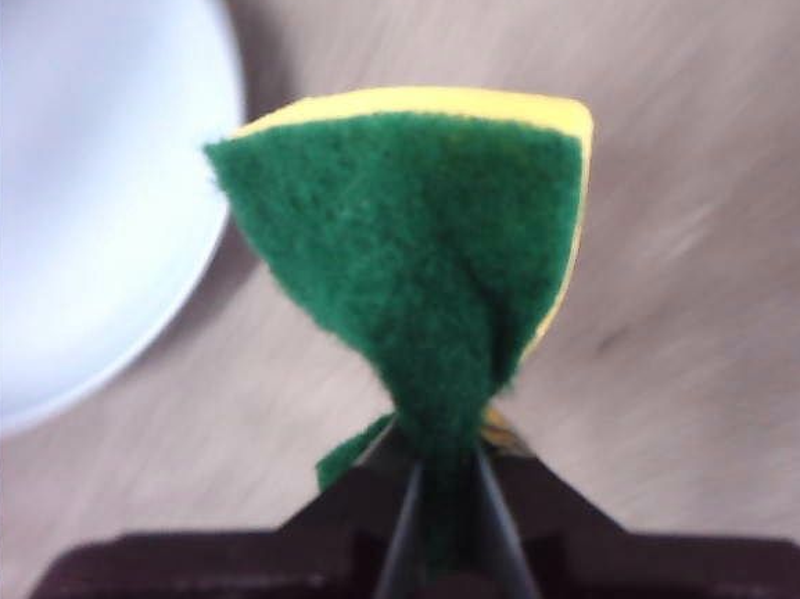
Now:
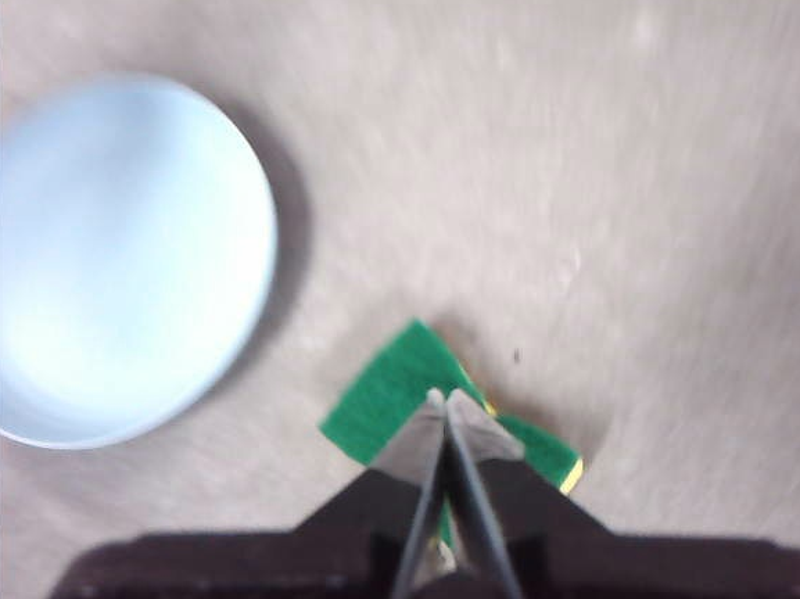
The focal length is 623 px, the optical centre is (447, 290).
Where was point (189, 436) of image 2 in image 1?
[105, 424]
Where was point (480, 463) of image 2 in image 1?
on the gripper
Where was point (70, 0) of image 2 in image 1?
out of view
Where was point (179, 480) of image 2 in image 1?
[92, 490]
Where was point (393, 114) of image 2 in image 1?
out of view
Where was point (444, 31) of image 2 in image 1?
out of view
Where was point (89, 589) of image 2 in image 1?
on the gripper
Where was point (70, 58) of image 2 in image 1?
out of view
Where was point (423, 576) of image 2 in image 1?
on the gripper
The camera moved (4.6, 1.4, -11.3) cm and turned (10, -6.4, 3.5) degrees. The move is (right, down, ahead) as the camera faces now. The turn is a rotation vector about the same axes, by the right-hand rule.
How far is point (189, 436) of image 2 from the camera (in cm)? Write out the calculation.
Same point in image 1: (105, 424)
Lens distortion: small
Corrected for the turn = (105, 424) rotated by (-10, 6.4, -3.5) degrees = (187, 552)
Shift in y = 552 - 436 = 116 px
Pixels from centre = 552 - 290 = 262 px
Depth = (focal length * move down - pixels from centre * move ahead) / shift = (623 * 1.4 - 262 * (-11.3)) / 116 = (872.2 - (-2960.6)) / 116 = 3832.8 / 116 = 33.0 cm
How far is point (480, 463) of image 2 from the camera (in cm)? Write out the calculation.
Same point in image 1: it moves with the camera, so can't triangulate
Depth by eye ~ 9.8 cm
